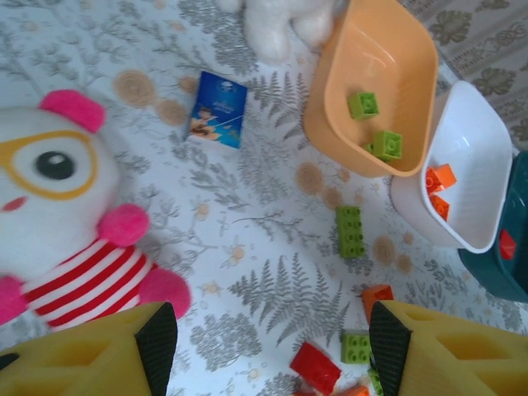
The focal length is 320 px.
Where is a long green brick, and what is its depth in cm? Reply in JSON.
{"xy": [351, 230], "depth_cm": 39.9}
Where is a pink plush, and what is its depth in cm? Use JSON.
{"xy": [75, 223], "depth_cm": 20.6}
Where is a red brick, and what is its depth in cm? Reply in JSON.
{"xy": [313, 366], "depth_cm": 33.5}
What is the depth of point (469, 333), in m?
0.069
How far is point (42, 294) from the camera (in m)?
0.204
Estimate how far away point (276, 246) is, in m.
0.358
